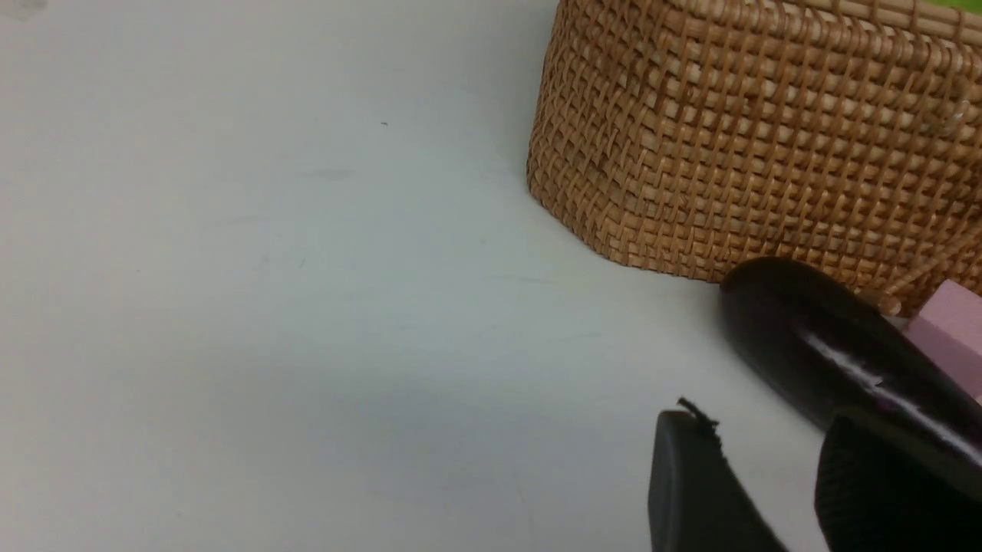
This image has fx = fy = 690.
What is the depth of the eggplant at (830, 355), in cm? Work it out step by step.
True size ≈ 9.1 cm
Edges: (734, 269), (929, 442)
Apparent size = √((929 - 734)² + (442 - 269)²) = 261 px
Distance from the camera = focal length × true size / apparent size = 690 × 9.1 / 261 = 24.1 cm
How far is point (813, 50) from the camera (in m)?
0.238
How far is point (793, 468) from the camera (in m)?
0.250
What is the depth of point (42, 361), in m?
0.227
